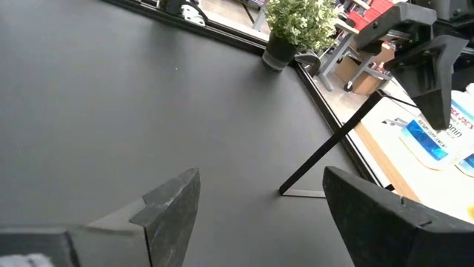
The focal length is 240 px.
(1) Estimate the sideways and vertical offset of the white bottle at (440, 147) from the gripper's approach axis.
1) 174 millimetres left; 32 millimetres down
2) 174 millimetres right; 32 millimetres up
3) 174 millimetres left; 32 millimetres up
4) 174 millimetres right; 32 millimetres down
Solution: 4) 174 millimetres right; 32 millimetres down
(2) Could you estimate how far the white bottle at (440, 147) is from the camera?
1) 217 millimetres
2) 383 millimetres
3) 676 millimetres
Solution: 1) 217 millimetres
